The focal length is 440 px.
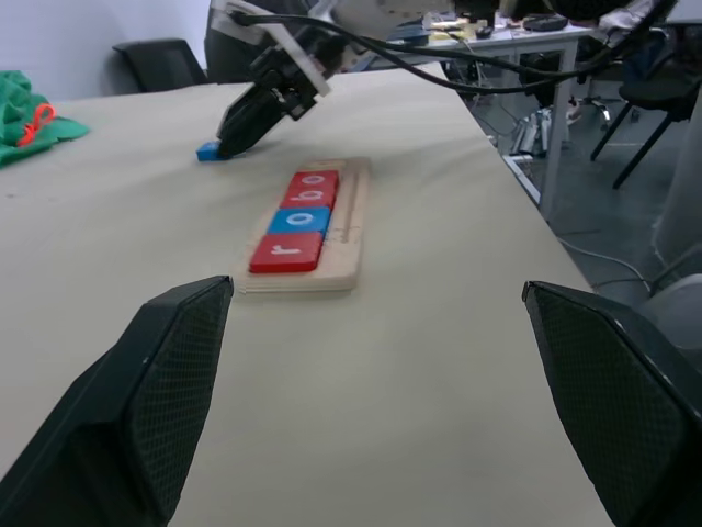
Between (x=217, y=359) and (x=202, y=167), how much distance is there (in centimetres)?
29.2

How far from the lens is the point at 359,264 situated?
202mm

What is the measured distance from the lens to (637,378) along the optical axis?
2.49 inches

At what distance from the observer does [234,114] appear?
1.149ft

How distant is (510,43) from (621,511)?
4.386 ft

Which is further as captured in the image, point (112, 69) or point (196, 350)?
point (112, 69)

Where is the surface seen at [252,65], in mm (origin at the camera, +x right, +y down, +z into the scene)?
(-75, -156, 333)

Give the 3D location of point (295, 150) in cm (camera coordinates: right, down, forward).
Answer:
(-4.5, -9.6, 36.0)

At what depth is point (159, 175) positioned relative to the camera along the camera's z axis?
1.143 ft

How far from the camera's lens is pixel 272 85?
0.333 meters

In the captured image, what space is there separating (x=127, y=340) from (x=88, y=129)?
0.541 metres

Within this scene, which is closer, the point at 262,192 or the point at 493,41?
the point at 262,192

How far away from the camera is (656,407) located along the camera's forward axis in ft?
0.196

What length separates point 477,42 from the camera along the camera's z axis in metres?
1.163

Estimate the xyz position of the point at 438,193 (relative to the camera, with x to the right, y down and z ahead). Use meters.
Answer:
(0.056, -0.046, 0.273)

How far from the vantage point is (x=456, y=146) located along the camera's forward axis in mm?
341

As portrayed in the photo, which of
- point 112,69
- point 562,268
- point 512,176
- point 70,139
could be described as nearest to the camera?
point 562,268

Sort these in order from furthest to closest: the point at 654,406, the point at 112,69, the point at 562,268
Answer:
1. the point at 112,69
2. the point at 562,268
3. the point at 654,406

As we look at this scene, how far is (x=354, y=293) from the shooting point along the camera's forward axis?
0.190 m

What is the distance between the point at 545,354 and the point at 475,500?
38 mm

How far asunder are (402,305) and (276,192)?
15.0 centimetres

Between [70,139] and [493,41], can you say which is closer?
[70,139]
